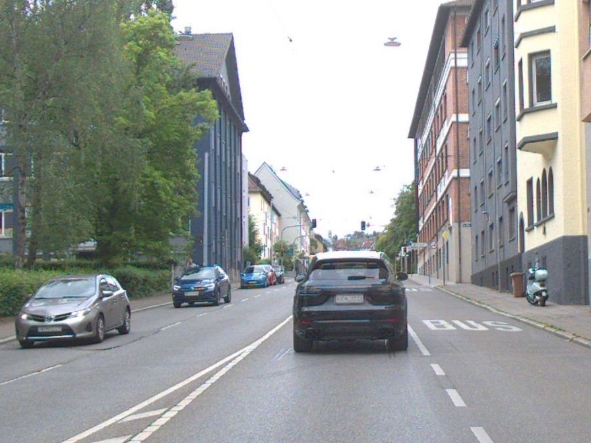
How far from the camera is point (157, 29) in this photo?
5137cm

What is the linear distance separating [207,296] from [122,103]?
8652mm

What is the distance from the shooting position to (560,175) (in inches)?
1345

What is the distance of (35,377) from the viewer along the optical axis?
56.5ft

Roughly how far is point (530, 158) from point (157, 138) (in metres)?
21.3

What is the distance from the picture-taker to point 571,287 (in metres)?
33.2

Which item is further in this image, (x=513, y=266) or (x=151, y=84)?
(x=151, y=84)

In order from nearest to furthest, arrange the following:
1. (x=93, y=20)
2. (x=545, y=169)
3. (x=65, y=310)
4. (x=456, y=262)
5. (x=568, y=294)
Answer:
(x=65, y=310) < (x=568, y=294) < (x=545, y=169) < (x=93, y=20) < (x=456, y=262)

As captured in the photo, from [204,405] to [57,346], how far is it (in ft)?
40.9

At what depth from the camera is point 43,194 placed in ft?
135

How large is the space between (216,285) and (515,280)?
11664mm

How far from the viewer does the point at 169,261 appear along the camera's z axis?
60.5 metres

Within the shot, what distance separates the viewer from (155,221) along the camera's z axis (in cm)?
5423

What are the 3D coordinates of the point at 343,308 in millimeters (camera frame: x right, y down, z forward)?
(773, 1329, 17091)

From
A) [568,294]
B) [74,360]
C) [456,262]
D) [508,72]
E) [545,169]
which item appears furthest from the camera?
[456,262]

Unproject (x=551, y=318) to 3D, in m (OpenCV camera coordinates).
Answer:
(6.57, 2.38, 26.92)

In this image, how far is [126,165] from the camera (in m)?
44.7

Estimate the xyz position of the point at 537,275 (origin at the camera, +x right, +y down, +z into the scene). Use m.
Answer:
(7.69, 1.64, 33.30)

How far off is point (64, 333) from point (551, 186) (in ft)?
62.3

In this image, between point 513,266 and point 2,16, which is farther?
point 513,266

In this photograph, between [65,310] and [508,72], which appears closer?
[65,310]

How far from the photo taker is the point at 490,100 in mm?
52507

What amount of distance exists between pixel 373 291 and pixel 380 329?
1.95 feet
